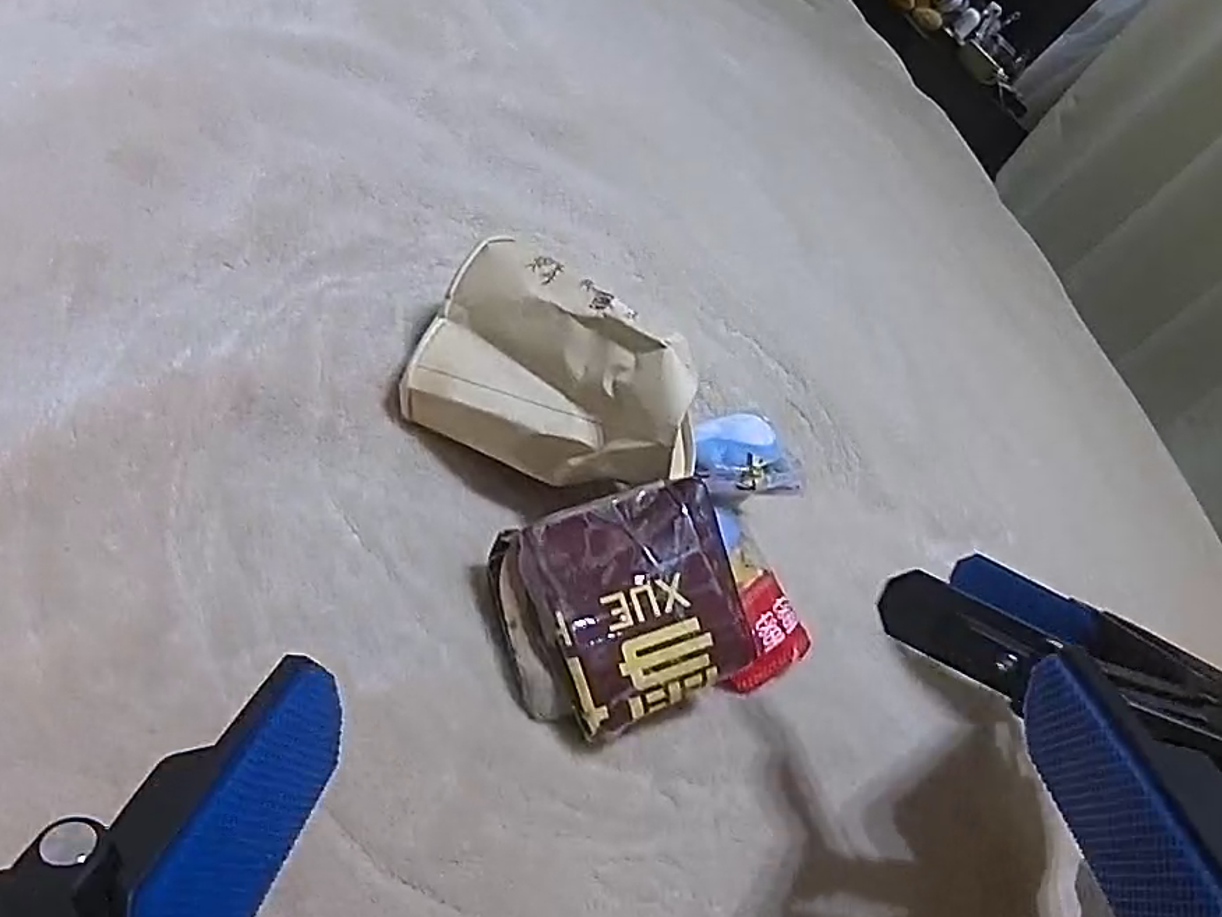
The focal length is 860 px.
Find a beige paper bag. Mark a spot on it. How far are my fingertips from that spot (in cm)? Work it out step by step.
Where the fingertips would meet: at (686, 653), depth ~ 13.1 cm
Beige paper bag: at (532, 369), depth ~ 25.4 cm
Forward = object depth - fingertip depth = 25.4 - 13.1 = 12.3 cm
Right of the fingertips ~ -4.6 cm
Down from the fingertips ~ -5.2 cm
Total distance = sqrt(forward**2 + right**2 + down**2) = sqrt(12.3**2 + (-4.6)**2 + (-5.2)**2) = 14.1 cm
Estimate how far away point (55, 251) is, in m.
0.182
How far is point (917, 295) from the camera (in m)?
0.590
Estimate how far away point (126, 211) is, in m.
0.206
